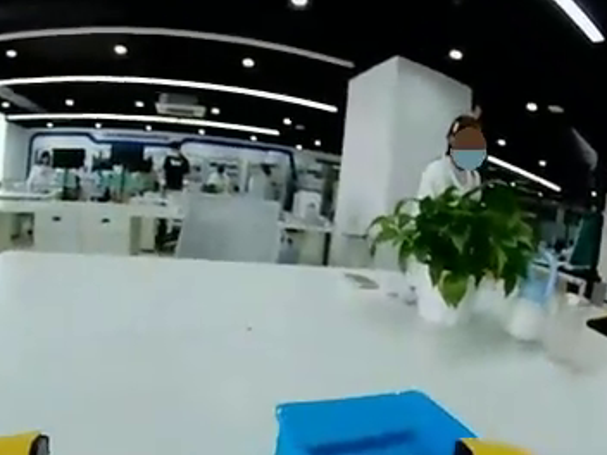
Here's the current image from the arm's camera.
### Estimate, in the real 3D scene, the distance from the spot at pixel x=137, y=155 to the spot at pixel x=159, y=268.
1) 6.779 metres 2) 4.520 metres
2) 4.520 metres

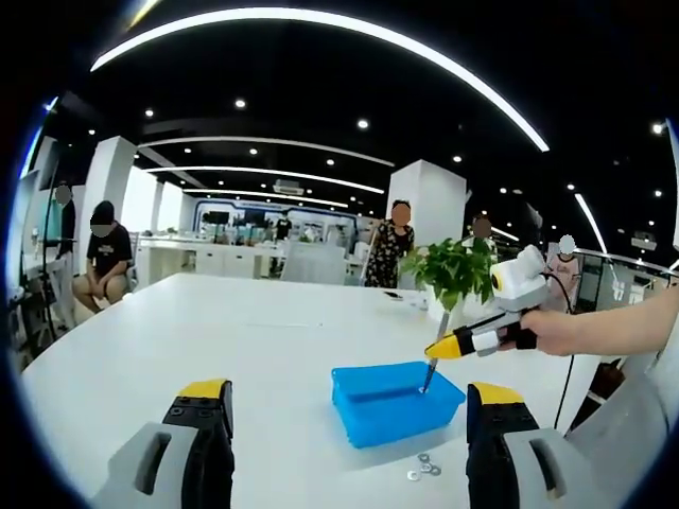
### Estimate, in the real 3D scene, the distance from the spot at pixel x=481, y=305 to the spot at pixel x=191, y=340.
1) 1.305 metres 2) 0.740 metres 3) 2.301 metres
1) 1.305 metres

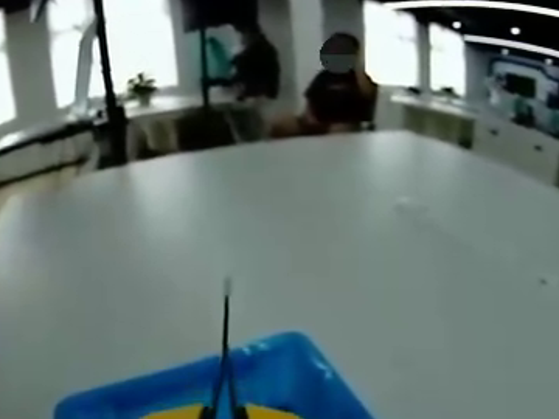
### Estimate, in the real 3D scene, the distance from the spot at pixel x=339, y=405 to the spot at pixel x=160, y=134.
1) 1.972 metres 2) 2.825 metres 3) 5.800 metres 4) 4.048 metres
2) 2.825 metres

